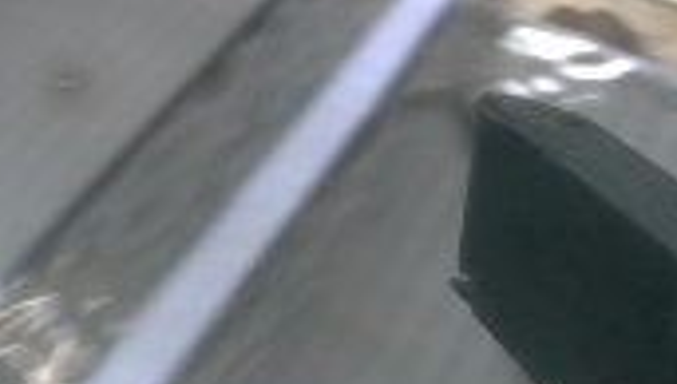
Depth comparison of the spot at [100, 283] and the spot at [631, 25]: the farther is the spot at [631, 25].
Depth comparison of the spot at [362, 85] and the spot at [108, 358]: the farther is the spot at [362, 85].
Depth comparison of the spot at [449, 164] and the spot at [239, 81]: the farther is the spot at [449, 164].
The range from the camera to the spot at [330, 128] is 30.2 centimeters.
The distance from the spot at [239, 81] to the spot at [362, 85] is 8.8 centimeters.
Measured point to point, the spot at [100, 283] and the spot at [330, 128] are 11.4 centimeters apart.
